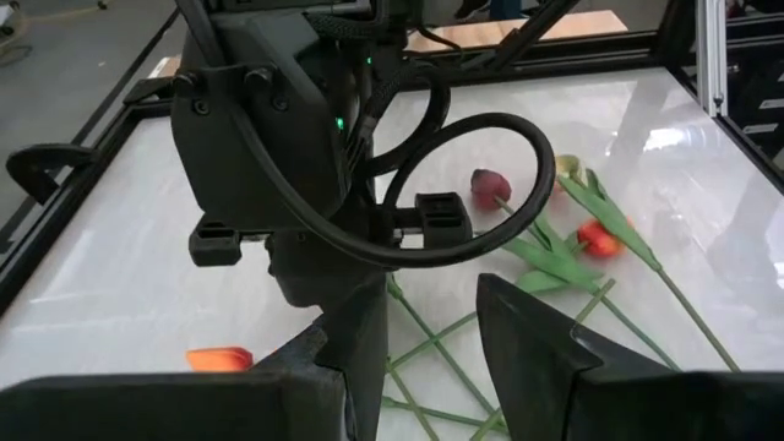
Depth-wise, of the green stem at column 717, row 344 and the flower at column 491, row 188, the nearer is the green stem.
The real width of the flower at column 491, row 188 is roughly 35 mm.
